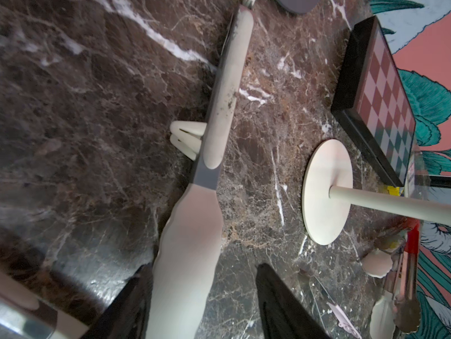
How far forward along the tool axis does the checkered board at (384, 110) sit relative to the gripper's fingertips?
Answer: The approach-axis offset between the TCP and the checkered board at (384, 110) is 24.0 centimeters.
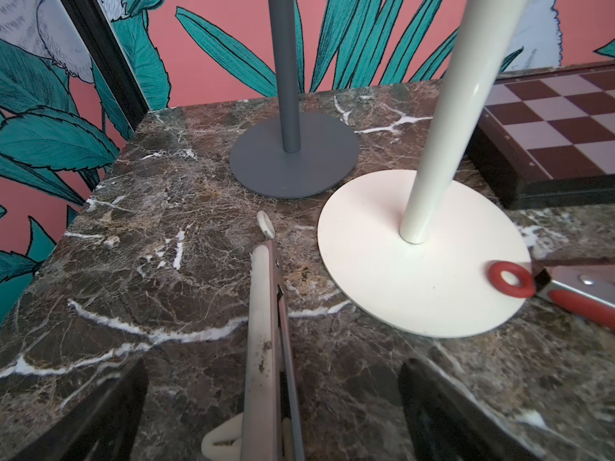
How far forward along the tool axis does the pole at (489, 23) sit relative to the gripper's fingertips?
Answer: The approach-axis offset between the TCP and the pole at (489, 23) is 5.6 centimeters.
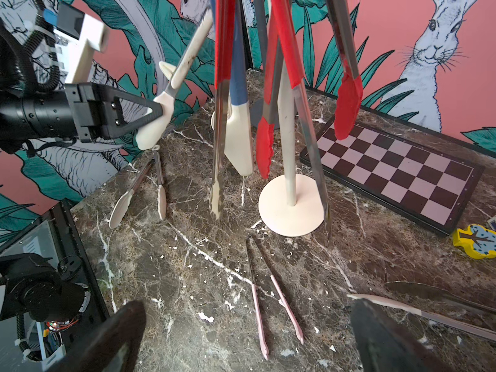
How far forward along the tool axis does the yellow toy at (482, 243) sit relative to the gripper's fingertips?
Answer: The approach-axis offset between the TCP and the yellow toy at (482, 243) is 19.3 centimeters.
